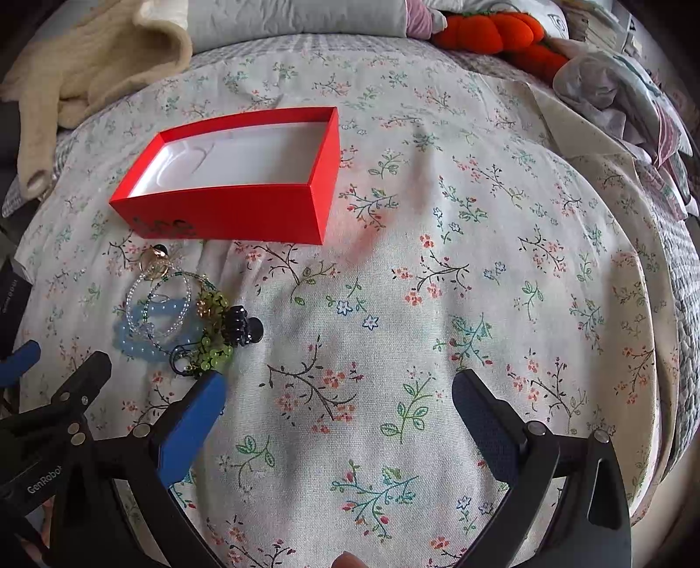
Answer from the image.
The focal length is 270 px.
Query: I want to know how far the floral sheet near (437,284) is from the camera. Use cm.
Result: 17.5 centimeters
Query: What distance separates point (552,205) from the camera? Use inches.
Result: 8.1 inches
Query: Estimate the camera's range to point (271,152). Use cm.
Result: 17.4 centimeters
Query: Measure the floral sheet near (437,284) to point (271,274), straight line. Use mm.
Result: 112 millimeters
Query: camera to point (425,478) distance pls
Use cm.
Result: 12.0 centimeters
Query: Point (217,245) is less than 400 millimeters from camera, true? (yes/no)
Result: Yes
